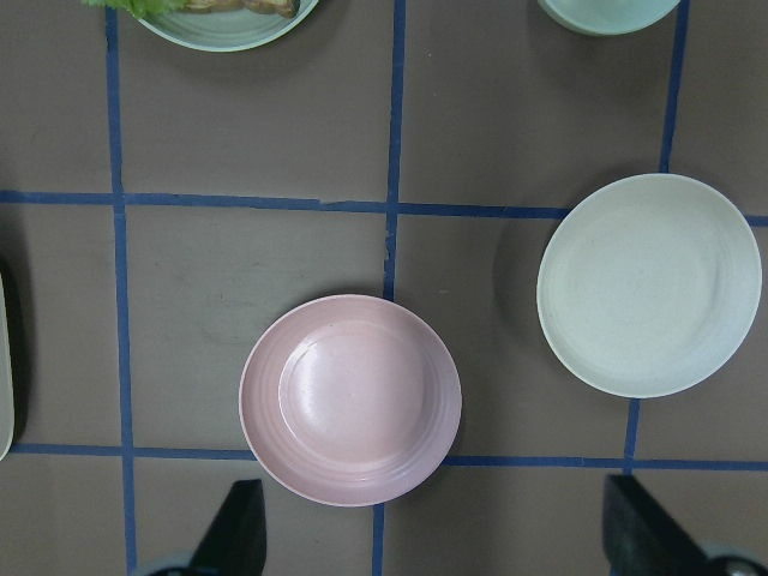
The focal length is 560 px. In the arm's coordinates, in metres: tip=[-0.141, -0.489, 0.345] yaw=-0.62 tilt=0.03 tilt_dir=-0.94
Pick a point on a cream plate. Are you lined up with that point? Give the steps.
Cream plate: pixel (652, 279)
Where the gripper would land: (392, 307)
Error right in the picture ≈ 0.240 m
Error up in the picture ≈ 0.020 m
Picture right, in the arm's axes = (cos(yaw), sin(yaw)) = (cos(-0.62), sin(-0.62)) = (0.814, -0.581)
Picture up, in the arm's axes = (-sin(yaw), cos(yaw)) = (0.581, 0.814)
Move = error right × picture right + error up × picture up = 0.240 × (0.814, -0.581) + 0.020 × (0.581, 0.814) = (0.207, -0.123) m
Target = tip + move = (-0.141, -0.489) + (0.207, -0.123) = (0.066, -0.612) m
Length of the move = √(0.207² + (-0.123)²) = 0.241 m
Lined up (within 0.02 m)? 0.241 ≥ 0.02, so no
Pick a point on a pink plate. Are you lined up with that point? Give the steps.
Pink plate: pixel (351, 393)
Where the gripper would land: (392, 307)
Error right in the picture ≈ -0.040 m
Error up in the picture ≈ -0.084 m
Picture right, in the arm's axes = (cos(yaw), sin(yaw)) = (cos(-0.62), sin(-0.62)) = (0.814, -0.581)
Picture up, in the arm's axes = (-sin(yaw), cos(yaw)) = (0.581, 0.814)
Move = error right × picture right + error up × picture up = -0.040 × (0.814, -0.581) + (-0.084) × (0.581, 0.814) = (-0.081, -0.045) m
Target = tip + move = (-0.141, -0.489) + (-0.081, -0.045) = (-0.222, -0.534) m
Length of the move = √((-0.081)² + (-0.045)²) = 0.093 m
Lined up (within 0.02 m)? 0.093 ≥ 0.02, so no
